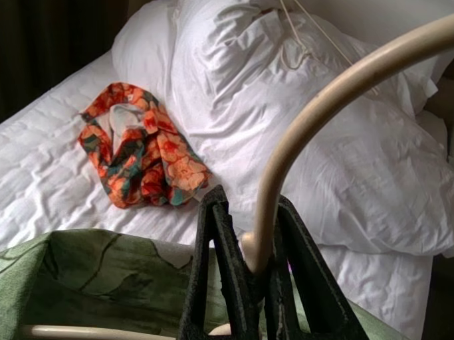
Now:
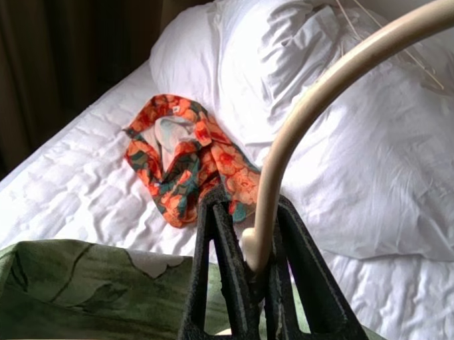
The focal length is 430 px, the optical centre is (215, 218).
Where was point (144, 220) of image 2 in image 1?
[90, 200]
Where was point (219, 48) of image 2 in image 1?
[175, 42]
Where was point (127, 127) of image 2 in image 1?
[84, 112]
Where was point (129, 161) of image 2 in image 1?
[82, 143]
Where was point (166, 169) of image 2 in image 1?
[115, 153]
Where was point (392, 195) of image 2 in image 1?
[317, 189]
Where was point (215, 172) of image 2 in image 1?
[158, 159]
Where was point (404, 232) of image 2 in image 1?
[326, 224]
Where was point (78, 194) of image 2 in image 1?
[30, 171]
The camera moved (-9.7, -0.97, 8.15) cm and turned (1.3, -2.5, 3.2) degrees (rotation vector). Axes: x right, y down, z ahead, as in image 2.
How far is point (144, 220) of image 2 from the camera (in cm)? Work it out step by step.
Match in image 1: (90, 200)
Lens distortion: small
Without the rotation = (90, 200) rotated by (-1.3, 2.5, -3.2) degrees = (110, 216)
Parallax in x = 110 − 144 = -34 px
Pixels from centre = 110 − 215 = -105 px
Depth = (focal length × move right − pixels from centre × move ahead) ÷ parallax = (430 × (-9.7) − (-105) × 8.15) ÷ (-34) = (-4171 − (-855.75)) ÷ (-34) = -3315.25 ÷ (-34) = 97.5 cm
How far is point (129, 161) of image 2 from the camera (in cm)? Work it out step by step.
Match in image 1: (82, 143)
Lens distortion: small
Without the rotation = (82, 143) rotated by (-1.3, 2.5, -3.2) degrees = (99, 161)
Parallax in x = 99 − 129 = -30 px
Pixels from centre = 99 − 215 = -116 px
Depth = (focal length × move right − pixels from centre × move ahead) ÷ parallax = (430 × (-9.7) − (-116) × 8.15) ÷ (-30) = (-4171 − (-945.4)) ÷ (-30) = -3225.6 ÷ (-30) = 107.5 cm
